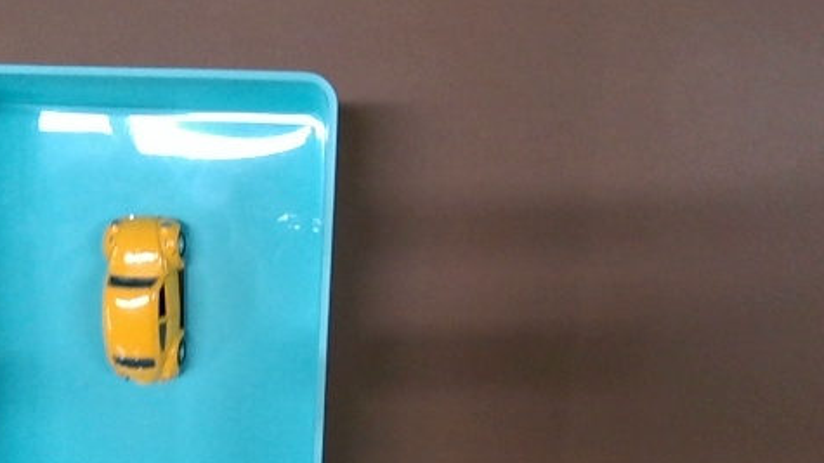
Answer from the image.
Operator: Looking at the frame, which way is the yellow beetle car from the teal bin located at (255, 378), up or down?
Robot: Up
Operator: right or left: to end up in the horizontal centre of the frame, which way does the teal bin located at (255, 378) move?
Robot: Right
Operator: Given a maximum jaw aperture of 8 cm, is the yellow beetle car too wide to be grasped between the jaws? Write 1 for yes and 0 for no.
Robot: 0
